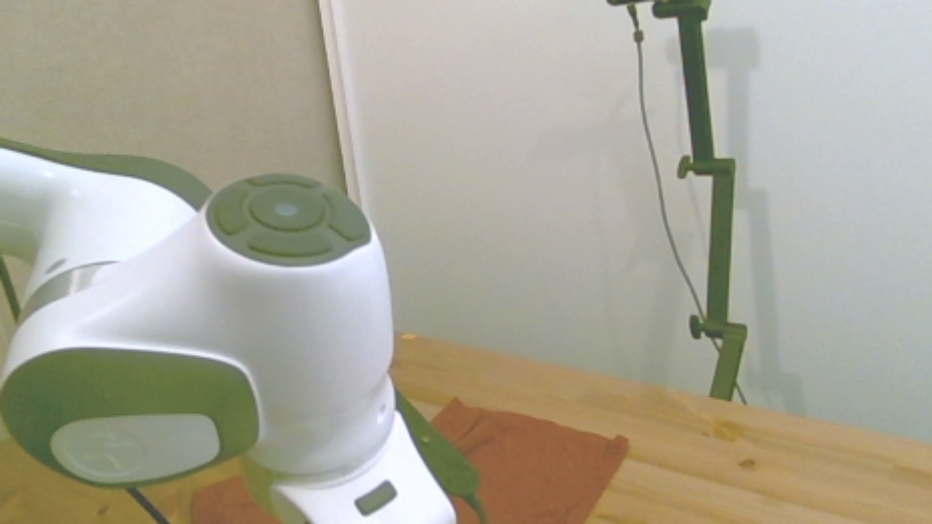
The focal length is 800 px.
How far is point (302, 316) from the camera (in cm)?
33.3
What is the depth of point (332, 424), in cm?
37.8
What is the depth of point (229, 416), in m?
0.344
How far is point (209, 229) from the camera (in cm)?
33.5
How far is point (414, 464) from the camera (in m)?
0.414
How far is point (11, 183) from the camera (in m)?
0.402
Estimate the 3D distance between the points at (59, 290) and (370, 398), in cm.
15.3
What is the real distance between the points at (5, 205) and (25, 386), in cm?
11.6
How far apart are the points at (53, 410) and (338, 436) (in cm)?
12.9
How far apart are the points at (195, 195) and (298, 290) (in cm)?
13.9
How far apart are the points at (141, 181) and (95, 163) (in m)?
0.030
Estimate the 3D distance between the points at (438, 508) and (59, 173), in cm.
26.1
